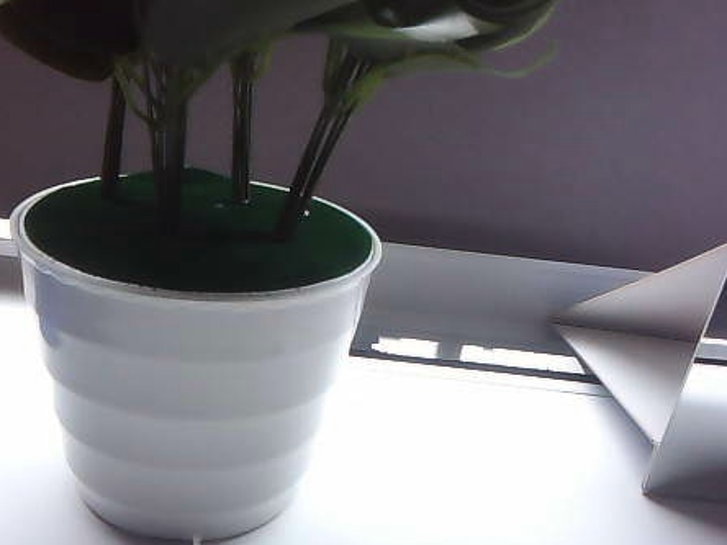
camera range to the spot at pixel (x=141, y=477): 12 inches
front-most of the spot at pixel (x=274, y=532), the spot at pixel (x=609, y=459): The spot at pixel (x=274, y=532)
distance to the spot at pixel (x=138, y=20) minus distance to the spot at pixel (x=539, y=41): -12 inches
